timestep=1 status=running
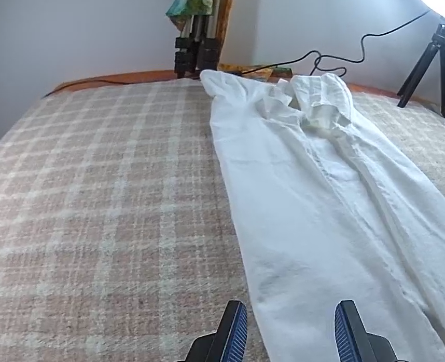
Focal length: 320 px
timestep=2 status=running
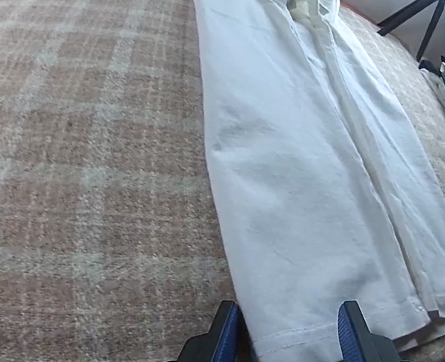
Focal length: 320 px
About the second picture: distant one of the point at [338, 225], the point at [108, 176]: the point at [338, 225]
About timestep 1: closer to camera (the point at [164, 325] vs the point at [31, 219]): the point at [164, 325]
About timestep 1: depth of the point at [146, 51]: 22 in
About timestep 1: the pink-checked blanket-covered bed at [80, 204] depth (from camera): 10 in
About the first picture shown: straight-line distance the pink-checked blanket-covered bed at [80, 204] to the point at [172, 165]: 4 in
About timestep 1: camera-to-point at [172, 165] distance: 12 in
